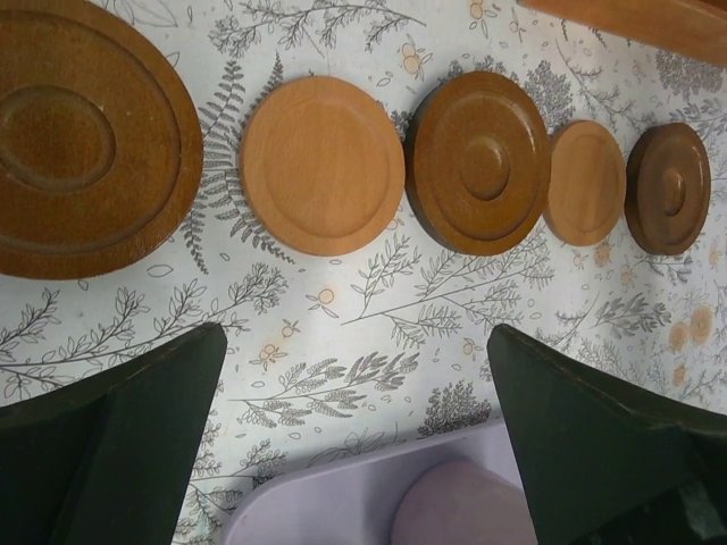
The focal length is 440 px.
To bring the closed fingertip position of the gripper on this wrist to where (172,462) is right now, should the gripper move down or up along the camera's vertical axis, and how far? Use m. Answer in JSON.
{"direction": "down", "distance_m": 0.028}

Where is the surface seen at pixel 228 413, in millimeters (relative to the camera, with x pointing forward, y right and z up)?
(220, -69, -68)

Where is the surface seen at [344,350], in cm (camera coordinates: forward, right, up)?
(24.6, -1.2, -4.0)

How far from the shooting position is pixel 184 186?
0.623 ft

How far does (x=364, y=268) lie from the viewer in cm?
24.7

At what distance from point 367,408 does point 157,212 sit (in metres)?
0.15

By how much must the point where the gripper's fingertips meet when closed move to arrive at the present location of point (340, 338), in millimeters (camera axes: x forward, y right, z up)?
(95, -11, -15)

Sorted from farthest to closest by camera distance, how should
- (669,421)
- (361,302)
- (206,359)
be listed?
1. (361,302)
2. (206,359)
3. (669,421)

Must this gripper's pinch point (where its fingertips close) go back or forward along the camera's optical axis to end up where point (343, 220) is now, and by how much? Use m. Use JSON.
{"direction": "forward", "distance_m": 0.082}

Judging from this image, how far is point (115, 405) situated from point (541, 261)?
28.9 cm

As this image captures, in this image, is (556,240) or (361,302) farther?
(556,240)

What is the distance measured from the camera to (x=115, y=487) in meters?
0.09

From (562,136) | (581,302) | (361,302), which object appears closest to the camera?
(361,302)

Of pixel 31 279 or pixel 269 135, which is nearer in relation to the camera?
pixel 31 279

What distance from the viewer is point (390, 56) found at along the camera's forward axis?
24.2 centimetres

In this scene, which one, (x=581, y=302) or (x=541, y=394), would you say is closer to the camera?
(x=541, y=394)

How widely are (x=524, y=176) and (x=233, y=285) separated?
193 millimetres

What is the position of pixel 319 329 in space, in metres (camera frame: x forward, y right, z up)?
(0.239, -0.025, -0.028)

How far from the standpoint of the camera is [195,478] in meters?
0.21

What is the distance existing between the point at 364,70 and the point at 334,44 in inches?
0.79

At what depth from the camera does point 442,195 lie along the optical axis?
10.07 inches

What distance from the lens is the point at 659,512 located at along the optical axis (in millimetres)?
67

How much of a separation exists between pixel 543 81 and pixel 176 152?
0.24 meters

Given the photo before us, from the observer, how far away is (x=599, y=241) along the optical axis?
329 millimetres

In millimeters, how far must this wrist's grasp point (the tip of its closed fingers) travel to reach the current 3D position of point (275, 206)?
92

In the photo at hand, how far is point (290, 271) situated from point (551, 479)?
0.16 metres

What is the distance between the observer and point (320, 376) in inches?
9.51
